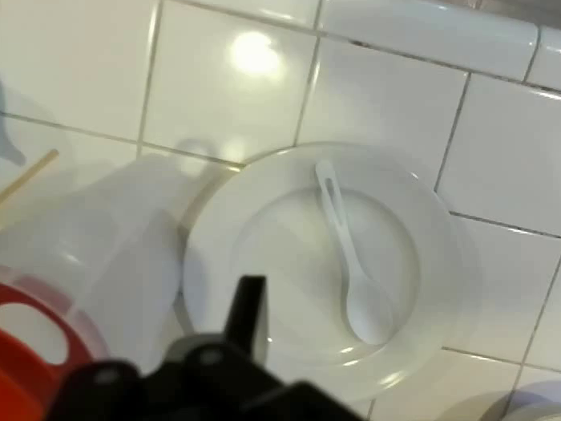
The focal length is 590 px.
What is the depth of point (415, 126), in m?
0.431
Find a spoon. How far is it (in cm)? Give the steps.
Pixel: (367, 303)
Edge pixels: (319, 188), (382, 343)
Size in the image = sqrt((382 - 319)**2 + (343 - 188)**2) = 167 px
Physical size ~ 13.3 cm
Depth = focal length * physical size / size in the image = 590 * 13.3 / 167 = 47.0 cm
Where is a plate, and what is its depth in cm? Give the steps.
Pixel: (260, 233)
Edge pixels: (212, 197), (448, 333)
Size in the image = sqrt((448 - 212)**2 + (333 - 197)**2) = 272 px
Physical size ~ 21.0 cm
Depth = focal length * physical size / size in the image = 590 * 21.0 / 272 = 45.6 cm
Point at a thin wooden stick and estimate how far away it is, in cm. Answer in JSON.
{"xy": [32, 171], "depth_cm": 44.0}
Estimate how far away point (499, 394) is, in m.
0.496
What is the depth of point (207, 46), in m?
0.416
